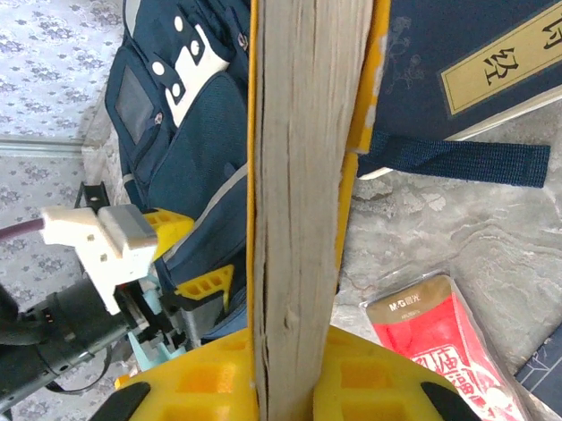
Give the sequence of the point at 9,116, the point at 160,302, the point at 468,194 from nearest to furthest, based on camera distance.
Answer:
the point at 468,194, the point at 160,302, the point at 9,116

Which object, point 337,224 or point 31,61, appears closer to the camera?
point 337,224

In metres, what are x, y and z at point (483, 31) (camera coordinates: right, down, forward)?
(0.117, -0.103, 0.200)

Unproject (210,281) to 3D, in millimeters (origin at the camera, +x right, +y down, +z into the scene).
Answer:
(-60, 60, 296)

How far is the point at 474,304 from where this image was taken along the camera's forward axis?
22.7 cm

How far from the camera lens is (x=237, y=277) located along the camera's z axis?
324mm

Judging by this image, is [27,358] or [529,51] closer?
[529,51]

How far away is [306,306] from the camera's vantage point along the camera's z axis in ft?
0.197

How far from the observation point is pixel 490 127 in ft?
0.687

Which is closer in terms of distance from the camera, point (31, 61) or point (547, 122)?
point (547, 122)

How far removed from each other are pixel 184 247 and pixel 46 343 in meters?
0.167

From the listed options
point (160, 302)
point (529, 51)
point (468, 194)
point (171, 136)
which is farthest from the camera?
point (171, 136)

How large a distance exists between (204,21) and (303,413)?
0.348 m

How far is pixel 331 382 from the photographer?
0.208 feet

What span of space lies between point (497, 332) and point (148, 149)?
426mm

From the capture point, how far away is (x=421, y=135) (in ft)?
0.742

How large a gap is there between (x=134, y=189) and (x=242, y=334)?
1.614 feet

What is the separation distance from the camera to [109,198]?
29.30 inches

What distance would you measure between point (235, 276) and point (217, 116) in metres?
0.150

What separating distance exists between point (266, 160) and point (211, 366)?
0.147 feet

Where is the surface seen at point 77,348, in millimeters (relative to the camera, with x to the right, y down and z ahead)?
(-150, 101, 254)

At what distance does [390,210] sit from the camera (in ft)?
0.875

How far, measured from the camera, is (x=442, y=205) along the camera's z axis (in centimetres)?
23.8
